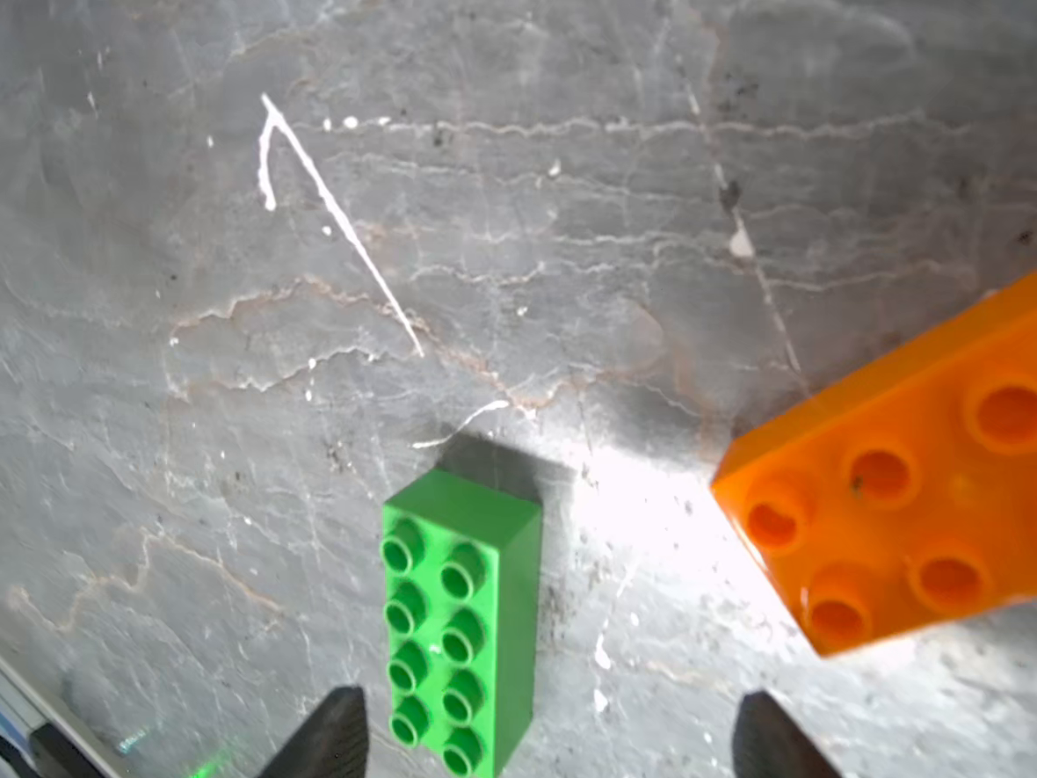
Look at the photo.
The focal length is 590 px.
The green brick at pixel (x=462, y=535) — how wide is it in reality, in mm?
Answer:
That'd be about 34mm.
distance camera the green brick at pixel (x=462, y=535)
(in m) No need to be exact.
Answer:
The green brick at pixel (x=462, y=535) sits about 0.12m away.
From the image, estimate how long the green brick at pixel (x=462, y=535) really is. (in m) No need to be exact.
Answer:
It measures roughly 0.07m.
